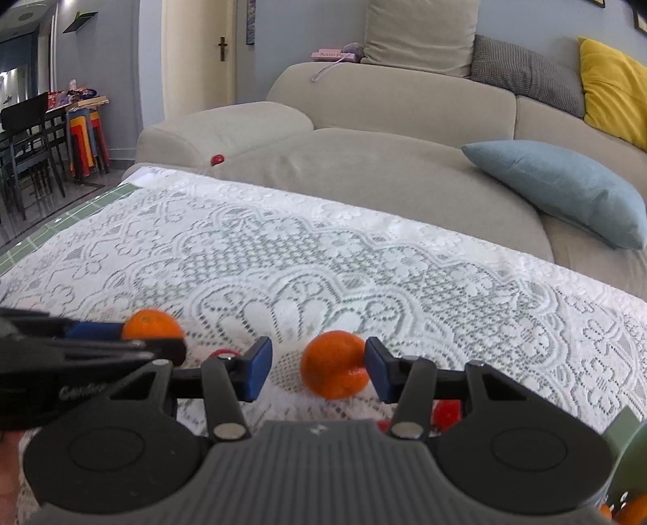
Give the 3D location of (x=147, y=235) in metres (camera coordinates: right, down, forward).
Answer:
(-0.224, -0.047, 0.346)

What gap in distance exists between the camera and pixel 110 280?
0.880 ft

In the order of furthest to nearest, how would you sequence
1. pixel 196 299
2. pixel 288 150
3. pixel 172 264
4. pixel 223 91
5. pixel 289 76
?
pixel 223 91
pixel 289 76
pixel 288 150
pixel 172 264
pixel 196 299

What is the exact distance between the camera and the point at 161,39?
151.1 cm

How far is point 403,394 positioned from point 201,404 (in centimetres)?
14.6

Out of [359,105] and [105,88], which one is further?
[105,88]

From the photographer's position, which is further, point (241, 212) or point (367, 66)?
point (367, 66)

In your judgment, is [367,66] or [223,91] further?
[223,91]

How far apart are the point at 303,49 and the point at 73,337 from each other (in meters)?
1.48

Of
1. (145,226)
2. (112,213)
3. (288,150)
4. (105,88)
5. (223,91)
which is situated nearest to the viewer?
(145,226)

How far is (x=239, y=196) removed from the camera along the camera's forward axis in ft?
1.46

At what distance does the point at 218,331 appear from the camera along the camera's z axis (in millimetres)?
225

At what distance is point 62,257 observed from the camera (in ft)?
0.98

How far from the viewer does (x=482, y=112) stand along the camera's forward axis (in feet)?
2.76

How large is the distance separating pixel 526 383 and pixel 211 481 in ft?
0.77

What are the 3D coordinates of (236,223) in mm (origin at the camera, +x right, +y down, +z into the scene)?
(-105, -61, 370)

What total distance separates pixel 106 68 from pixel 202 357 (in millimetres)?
2717

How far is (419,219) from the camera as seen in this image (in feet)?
1.36

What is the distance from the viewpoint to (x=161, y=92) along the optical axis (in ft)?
5.75

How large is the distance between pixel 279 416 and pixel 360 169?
49.3 centimetres

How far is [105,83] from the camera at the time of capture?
5.370 feet

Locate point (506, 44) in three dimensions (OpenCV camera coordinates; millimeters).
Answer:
(723, -882, 745)

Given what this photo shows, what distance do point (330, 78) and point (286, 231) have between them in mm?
970
